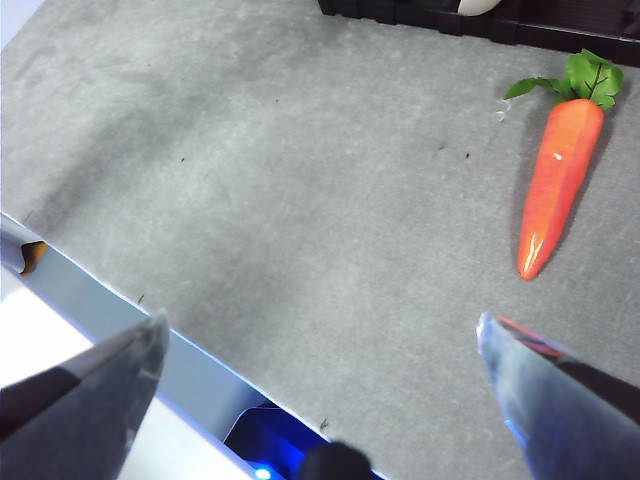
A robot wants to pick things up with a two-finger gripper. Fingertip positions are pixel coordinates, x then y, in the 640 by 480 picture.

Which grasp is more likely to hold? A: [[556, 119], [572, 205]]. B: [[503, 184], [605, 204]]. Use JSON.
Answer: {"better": "B", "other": "slips"}

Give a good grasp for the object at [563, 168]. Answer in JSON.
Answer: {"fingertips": [[513, 189], [591, 205]]}

